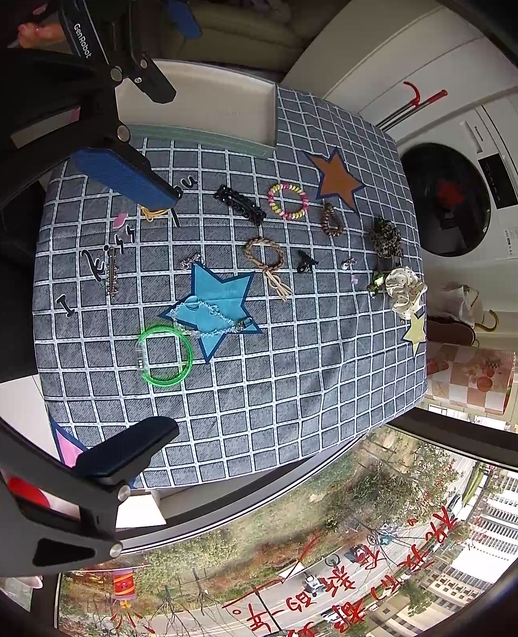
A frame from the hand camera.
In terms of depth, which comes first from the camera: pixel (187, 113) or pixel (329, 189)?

Pixel (187, 113)

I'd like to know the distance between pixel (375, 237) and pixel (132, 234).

39.6 cm

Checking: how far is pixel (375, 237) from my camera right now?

38.2 cm

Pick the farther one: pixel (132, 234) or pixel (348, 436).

Pixel (348, 436)

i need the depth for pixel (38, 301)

23.9 cm

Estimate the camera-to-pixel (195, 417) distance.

31.0 cm

